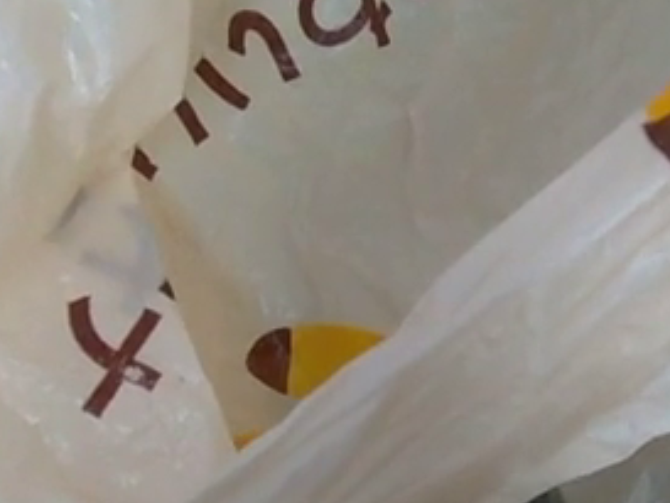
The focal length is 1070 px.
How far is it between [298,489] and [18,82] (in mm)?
75

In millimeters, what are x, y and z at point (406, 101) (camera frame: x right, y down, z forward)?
(11, -21, 154)

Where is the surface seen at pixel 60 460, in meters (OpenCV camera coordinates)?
(-0.033, 0.026, 0.134)

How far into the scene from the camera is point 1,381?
14.1 centimetres

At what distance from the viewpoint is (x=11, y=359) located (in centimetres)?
14.1

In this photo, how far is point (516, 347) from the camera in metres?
0.088

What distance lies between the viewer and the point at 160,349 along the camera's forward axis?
13.4 centimetres

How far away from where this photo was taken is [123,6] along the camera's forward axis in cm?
14.6

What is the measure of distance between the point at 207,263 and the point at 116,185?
0.053ft

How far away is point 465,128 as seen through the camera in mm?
153

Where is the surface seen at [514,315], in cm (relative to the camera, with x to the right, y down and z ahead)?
(1.5, 0.5, 8.8)

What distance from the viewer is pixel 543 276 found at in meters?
0.088

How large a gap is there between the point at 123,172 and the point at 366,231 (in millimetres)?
33

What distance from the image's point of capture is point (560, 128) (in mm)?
150

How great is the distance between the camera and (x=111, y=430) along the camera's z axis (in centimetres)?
13.3
